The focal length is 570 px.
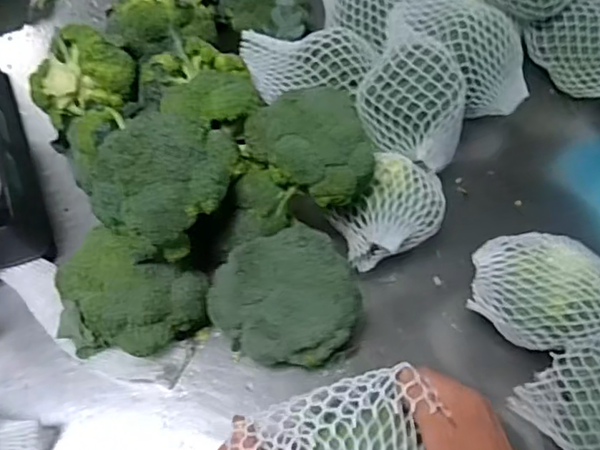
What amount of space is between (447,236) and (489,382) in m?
0.171

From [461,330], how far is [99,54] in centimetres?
48.7

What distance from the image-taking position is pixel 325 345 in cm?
51.4

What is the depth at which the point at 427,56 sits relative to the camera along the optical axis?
587 millimetres

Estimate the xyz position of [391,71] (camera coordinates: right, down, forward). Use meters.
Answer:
(0.094, -0.158, 0.593)

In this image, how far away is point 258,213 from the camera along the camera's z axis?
1.706 ft

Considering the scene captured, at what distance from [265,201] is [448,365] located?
0.266 meters

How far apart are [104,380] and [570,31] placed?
66.3 centimetres

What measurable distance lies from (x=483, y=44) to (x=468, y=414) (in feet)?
1.397

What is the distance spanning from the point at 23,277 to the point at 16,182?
0.337ft

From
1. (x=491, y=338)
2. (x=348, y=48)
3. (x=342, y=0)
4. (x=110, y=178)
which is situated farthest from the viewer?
(x=342, y=0)

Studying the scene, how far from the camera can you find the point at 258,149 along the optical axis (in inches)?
20.22

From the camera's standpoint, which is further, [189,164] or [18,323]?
[18,323]

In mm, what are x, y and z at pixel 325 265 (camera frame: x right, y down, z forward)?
(23, 36, 501)

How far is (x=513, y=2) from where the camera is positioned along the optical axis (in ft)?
2.276

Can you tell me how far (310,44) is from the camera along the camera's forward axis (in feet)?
2.125

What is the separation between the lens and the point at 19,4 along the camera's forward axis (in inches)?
32.00

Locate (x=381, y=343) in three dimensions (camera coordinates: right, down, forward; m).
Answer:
(0.088, 0.129, 0.613)

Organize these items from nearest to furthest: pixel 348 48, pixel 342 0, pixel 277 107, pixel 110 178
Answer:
pixel 110 178 < pixel 277 107 < pixel 348 48 < pixel 342 0

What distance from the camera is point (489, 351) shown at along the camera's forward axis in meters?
0.580

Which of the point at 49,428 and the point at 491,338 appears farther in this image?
the point at 491,338

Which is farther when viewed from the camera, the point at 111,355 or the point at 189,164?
the point at 111,355

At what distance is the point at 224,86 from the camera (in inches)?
21.41
